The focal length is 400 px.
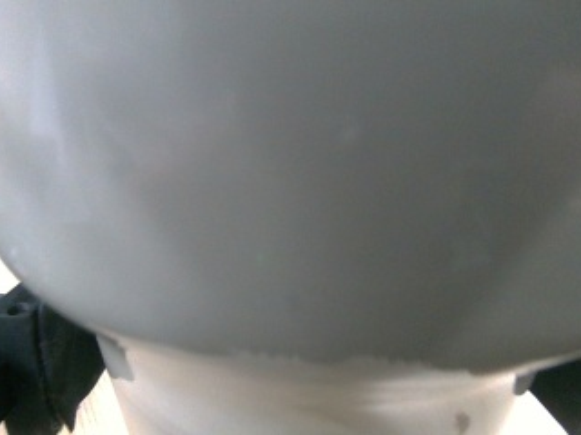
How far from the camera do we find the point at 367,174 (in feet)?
0.152

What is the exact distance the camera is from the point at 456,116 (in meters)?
0.045

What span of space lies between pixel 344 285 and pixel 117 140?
0.111ft

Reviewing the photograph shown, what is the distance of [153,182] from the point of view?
0.157 ft

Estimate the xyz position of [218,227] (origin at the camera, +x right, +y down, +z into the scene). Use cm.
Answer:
(-0.9, 0.1, 4.9)

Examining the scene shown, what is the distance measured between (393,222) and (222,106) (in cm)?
2.4

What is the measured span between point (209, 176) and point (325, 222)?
0.015 m

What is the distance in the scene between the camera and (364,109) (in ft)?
0.145

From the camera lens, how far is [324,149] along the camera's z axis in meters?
0.045

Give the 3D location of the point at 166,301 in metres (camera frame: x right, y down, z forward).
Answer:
(-0.018, 0.012, 0.055)

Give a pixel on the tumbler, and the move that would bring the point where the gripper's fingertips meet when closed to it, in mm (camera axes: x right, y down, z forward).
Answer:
(287, 182), offset (-1, -11, -66)

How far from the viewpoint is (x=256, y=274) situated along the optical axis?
51mm

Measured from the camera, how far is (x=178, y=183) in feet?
0.156

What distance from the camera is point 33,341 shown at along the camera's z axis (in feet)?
0.215

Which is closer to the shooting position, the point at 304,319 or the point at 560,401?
the point at 304,319

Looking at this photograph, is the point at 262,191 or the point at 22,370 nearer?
the point at 262,191
